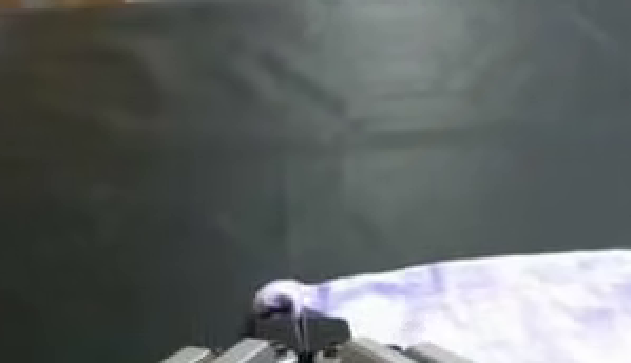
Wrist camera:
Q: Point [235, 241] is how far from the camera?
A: 268 mm
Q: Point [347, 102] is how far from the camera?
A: 354 mm
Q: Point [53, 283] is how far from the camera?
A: 250 mm
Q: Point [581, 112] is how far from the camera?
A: 343 mm
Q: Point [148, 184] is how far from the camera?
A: 299 mm
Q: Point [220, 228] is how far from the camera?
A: 274 mm
